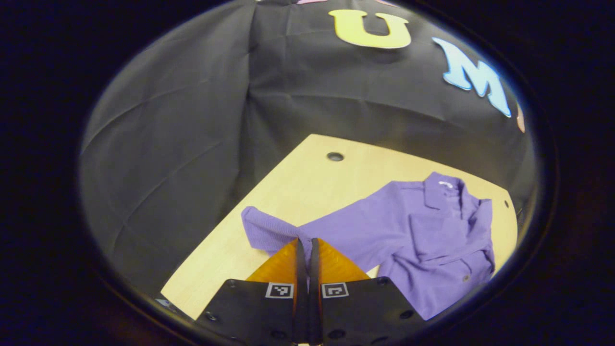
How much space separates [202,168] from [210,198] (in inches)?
7.64

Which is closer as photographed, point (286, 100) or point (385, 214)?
point (385, 214)

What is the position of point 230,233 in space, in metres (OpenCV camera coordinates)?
(-0.151, 0.130, 0.258)

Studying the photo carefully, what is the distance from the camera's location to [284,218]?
28.9 centimetres

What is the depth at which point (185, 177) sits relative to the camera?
0.558 metres

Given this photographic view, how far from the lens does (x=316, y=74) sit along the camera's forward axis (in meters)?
0.533

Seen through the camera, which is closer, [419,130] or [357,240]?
[357,240]

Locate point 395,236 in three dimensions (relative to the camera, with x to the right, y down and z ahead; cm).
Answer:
(17.0, 13.0, 23.7)

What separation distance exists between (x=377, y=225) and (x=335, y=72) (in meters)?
0.639

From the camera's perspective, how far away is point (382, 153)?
0.514 metres

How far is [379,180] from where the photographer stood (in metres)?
0.380

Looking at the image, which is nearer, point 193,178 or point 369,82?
point 369,82

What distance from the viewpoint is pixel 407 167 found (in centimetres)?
43.4

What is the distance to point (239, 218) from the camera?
29.2 centimetres

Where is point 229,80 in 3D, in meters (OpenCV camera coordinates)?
(-0.418, -0.595, 0.603)

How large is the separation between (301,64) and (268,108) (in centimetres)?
33.6

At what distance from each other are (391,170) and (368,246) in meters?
0.296

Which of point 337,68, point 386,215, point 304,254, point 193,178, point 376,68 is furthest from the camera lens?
point 193,178

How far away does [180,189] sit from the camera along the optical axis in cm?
53.4

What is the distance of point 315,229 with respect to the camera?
0.872ft

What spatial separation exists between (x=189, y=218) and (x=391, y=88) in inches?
44.15

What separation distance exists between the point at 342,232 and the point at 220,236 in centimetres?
23.9

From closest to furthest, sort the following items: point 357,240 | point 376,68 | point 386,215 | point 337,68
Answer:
point 357,240
point 386,215
point 376,68
point 337,68
